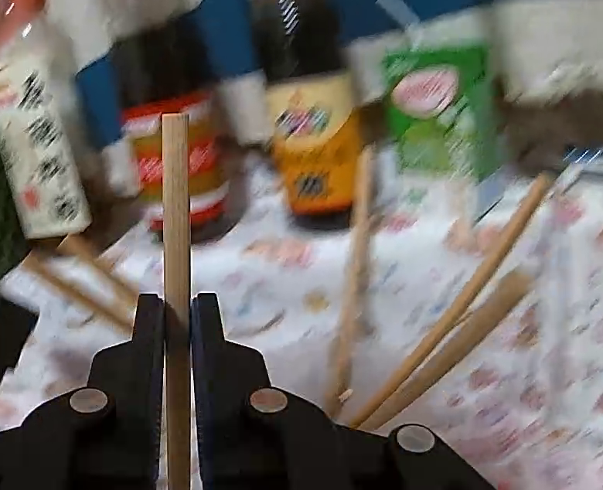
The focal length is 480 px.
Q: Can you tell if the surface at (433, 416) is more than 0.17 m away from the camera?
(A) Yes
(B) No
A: (A)
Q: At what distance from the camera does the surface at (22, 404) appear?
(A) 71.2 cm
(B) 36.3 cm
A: (B)
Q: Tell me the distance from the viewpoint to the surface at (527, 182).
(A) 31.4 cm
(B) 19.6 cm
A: (A)
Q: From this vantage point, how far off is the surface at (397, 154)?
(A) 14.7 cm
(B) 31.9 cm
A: (B)
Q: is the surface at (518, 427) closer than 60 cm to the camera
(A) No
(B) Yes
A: (B)
